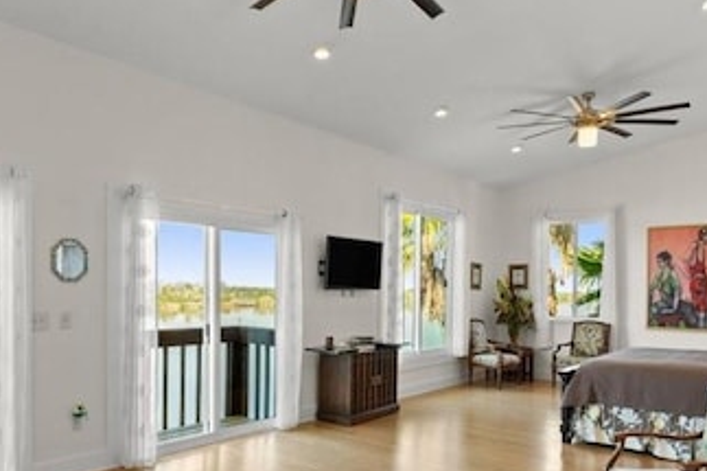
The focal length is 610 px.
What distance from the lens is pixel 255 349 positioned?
5.81 metres

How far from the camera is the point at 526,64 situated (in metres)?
5.26

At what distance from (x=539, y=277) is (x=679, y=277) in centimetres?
180

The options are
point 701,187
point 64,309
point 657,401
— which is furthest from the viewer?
point 701,187

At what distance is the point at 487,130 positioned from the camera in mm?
6924

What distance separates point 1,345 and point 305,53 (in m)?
2.96

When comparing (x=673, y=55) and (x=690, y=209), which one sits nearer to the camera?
(x=673, y=55)

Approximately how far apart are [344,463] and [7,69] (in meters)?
3.66

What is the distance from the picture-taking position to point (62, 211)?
4.23 m

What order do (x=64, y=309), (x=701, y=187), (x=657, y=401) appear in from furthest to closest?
(x=701, y=187)
(x=657, y=401)
(x=64, y=309)

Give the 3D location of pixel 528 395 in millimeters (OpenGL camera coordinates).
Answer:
(2209, -2047, -7676)

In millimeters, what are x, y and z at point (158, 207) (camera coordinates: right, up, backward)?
(-1543, 212, -4779)

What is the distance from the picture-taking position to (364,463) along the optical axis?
4.66m

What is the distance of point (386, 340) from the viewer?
7.12 metres

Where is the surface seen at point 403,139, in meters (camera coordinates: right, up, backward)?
(0.54, 1.04, -6.86)

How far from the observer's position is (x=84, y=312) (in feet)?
14.2

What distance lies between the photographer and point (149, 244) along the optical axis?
4.62 meters

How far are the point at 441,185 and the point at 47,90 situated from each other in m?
5.21

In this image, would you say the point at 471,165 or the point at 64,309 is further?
the point at 471,165

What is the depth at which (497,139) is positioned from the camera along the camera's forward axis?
7.29m

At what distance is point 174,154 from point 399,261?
3.33 metres

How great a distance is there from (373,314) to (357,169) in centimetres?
166

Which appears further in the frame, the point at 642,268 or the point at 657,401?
the point at 642,268
